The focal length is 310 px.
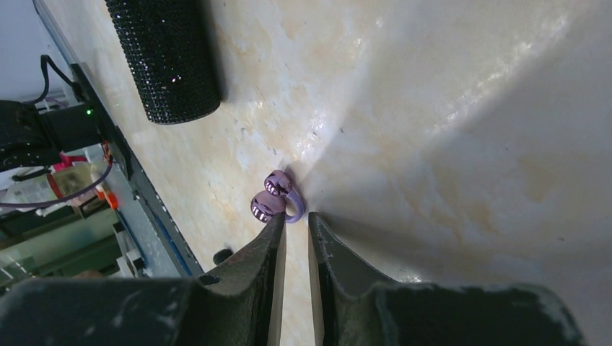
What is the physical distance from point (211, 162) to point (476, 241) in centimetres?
18.1

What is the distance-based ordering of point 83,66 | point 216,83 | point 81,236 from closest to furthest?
point 216,83 < point 83,66 < point 81,236

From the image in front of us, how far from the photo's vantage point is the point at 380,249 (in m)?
0.125

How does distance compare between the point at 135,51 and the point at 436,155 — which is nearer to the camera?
the point at 436,155

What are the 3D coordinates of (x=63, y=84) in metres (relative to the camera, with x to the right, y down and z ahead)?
(-0.441, -0.165, 0.560)

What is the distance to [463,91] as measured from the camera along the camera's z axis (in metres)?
0.079

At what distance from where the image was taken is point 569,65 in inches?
2.44

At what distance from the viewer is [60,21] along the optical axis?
0.457 m

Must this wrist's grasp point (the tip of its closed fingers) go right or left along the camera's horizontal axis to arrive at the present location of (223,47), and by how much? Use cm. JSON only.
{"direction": "left", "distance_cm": 3.7}

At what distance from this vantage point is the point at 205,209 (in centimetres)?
27.8

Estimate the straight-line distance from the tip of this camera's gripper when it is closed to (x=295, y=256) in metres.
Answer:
0.043

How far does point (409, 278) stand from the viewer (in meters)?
0.119

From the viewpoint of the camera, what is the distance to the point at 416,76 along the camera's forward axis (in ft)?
0.284

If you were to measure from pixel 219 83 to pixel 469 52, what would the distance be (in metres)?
0.132

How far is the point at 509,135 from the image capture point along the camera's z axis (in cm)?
7.5

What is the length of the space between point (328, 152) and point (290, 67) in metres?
0.037

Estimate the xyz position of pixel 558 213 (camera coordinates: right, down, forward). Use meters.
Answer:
(0.060, 0.009, 0.073)

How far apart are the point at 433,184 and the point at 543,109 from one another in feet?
0.116

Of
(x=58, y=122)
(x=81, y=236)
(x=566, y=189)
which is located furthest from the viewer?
(x=81, y=236)

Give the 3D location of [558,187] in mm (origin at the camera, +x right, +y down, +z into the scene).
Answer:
(58, 3, 71)

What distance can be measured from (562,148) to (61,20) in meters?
0.605

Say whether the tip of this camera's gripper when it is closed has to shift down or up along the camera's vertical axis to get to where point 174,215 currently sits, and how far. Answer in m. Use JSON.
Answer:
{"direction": "down", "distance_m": 0.028}

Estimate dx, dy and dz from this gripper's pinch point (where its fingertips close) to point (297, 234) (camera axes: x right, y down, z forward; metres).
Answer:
(-0.001, 0.012, 0.021)

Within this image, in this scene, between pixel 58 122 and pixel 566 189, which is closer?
pixel 566 189

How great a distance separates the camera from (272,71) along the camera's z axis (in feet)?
0.435

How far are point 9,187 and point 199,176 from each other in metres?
0.805

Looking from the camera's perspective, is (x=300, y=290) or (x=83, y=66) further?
(x=83, y=66)
